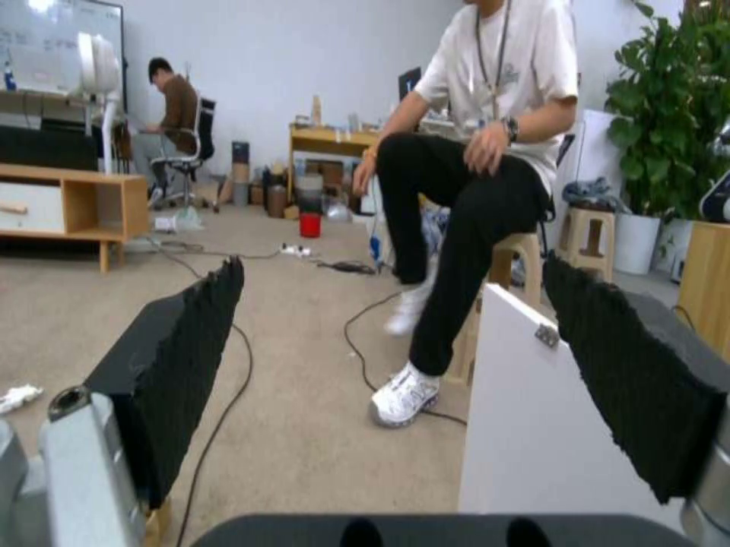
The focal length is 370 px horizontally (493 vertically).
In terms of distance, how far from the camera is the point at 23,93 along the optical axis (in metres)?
2.78

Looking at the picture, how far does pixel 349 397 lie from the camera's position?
119.5 cm

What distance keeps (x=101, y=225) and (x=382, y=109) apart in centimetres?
355.3

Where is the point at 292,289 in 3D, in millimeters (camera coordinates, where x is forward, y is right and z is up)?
(2036, -407, -67)

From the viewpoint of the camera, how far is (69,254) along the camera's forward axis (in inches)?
87.19

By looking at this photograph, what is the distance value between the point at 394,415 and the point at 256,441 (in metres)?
0.39

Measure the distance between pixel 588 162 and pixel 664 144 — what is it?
651 millimetres

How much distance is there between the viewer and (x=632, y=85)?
3.37 m

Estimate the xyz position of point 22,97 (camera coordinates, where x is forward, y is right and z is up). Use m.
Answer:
(2.826, -2.633, 1.011)

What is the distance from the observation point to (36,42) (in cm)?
404.7

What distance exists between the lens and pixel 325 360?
1.39 m

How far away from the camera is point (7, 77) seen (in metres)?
2.75

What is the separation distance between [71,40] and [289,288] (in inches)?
161.78

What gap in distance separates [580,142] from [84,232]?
3.66 m

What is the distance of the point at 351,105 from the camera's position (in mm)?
4806

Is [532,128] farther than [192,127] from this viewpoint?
No

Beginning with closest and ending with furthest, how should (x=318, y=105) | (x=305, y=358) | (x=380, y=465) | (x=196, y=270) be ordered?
(x=380, y=465)
(x=305, y=358)
(x=196, y=270)
(x=318, y=105)

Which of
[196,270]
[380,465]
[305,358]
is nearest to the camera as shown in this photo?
[380,465]

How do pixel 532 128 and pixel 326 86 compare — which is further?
pixel 326 86

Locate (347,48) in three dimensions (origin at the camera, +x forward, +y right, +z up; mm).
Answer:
(4693, -244, 2153)

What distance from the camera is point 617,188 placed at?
132.62 inches

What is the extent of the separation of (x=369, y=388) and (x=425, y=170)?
24.35 inches
